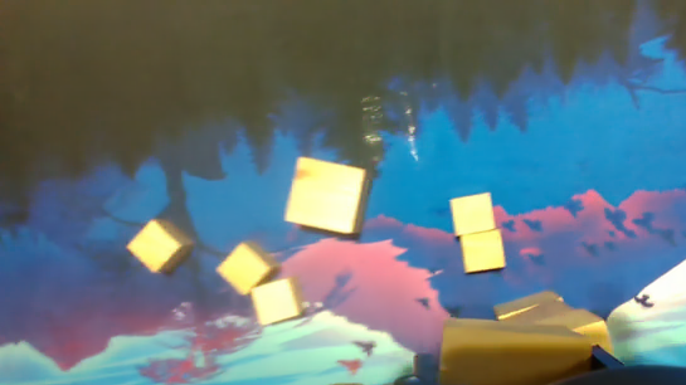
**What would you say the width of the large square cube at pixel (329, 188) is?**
5.5 centimeters.

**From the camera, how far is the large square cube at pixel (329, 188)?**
42.3 centimeters.

